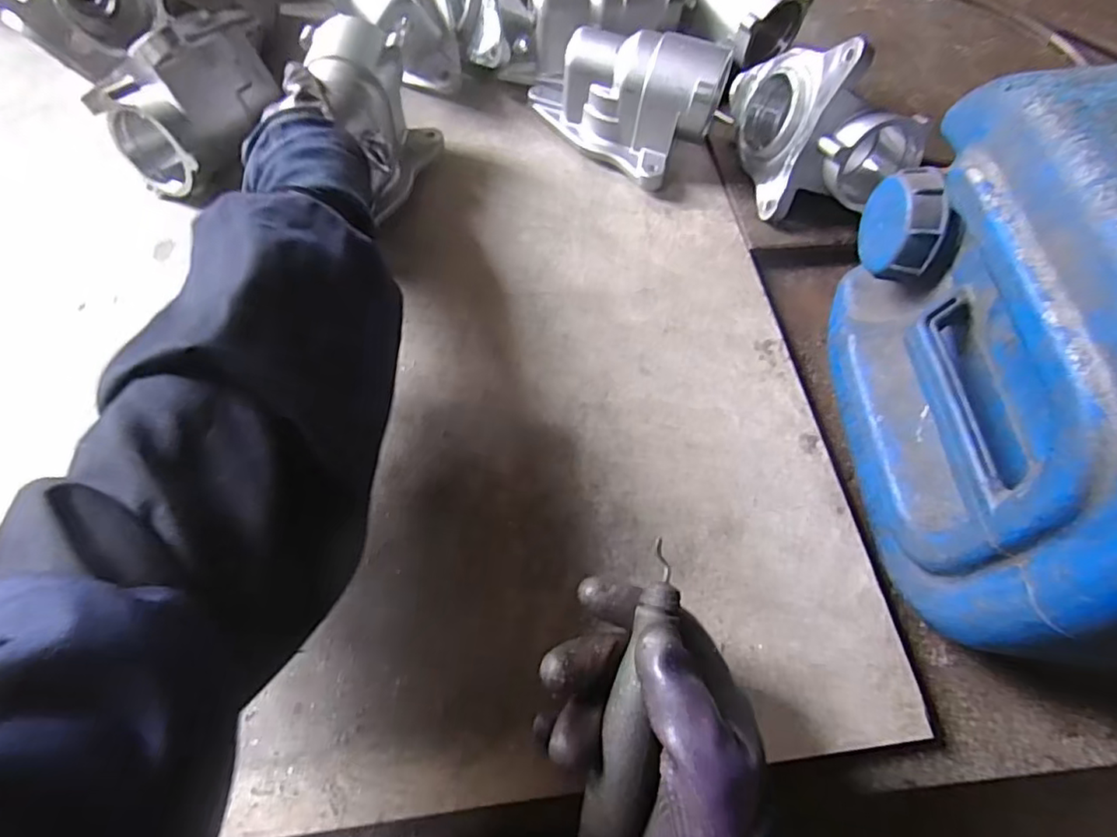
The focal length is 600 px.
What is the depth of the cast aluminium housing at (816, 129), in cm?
52.3
